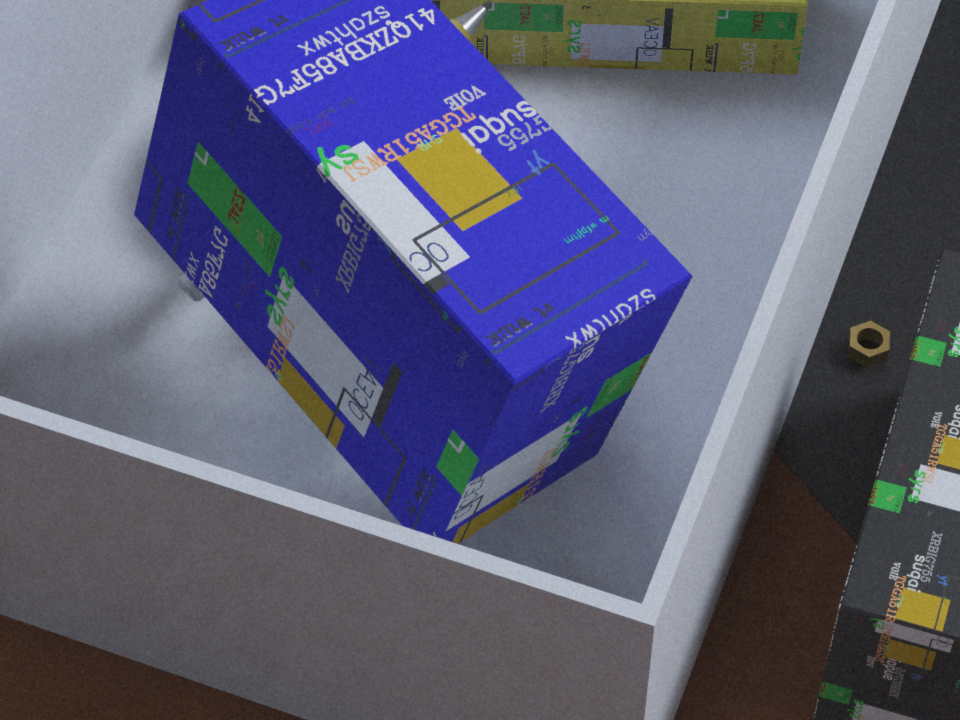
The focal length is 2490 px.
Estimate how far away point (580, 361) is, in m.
0.662
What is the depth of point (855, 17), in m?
0.904
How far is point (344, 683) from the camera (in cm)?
71.4
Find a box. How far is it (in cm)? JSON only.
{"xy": [403, 248], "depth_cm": 65.3}
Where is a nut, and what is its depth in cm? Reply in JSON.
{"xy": [869, 334], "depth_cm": 82.1}
